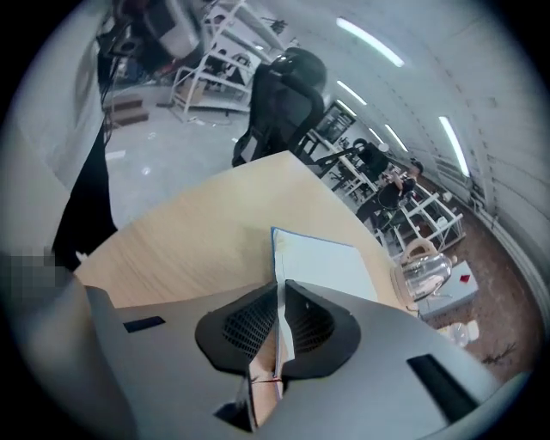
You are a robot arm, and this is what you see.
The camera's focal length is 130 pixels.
Q: Camera distance of the spot at x=285, y=196? [inches]
A: 9.8
Q: What's the camera's distance to the open notebook at x=325, y=263? [inches]
A: 6.7
Q: Need depth of the spot at x=293, y=144 from the camera. [inches]
A: 22.7
Q: Camera distance of the spot at x=181, y=168? [inches]
A: 39.4
Q: The spot at x=375, y=261 and the spot at x=300, y=137: which of them is farther from the lens?
A: spot at x=300, y=137
Q: Depth-wise, the spot at x=322, y=310 or the spot at x=336, y=212: which comes first?
A: spot at x=322, y=310
Q: From the spot at x=293, y=144, how far is the open notebook at x=325, y=263? [inches]
A: 23.1
